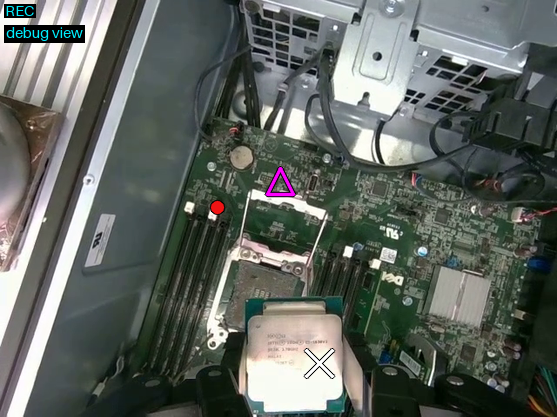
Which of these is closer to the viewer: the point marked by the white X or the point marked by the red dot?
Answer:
The point marked by the white X
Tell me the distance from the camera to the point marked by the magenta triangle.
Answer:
11.9 inches
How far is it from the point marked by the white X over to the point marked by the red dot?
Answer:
7.0 inches
